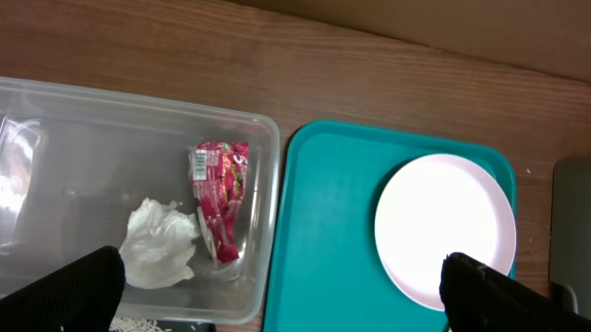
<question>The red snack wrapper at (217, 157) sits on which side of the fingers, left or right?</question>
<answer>left</answer>
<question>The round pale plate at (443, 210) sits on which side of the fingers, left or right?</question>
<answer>right</answer>
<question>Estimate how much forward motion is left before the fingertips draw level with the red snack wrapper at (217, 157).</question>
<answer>approx. 26.2cm</answer>
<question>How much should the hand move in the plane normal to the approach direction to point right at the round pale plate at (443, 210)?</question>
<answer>20.7cm to the right, 19.0cm down</answer>
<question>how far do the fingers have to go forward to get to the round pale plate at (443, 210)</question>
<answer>approx. 28.1cm</answer>
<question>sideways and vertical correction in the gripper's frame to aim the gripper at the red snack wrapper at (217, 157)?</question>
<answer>7.5cm to the left, 10.4cm down</answer>
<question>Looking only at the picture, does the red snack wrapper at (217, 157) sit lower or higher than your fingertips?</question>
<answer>higher</answer>
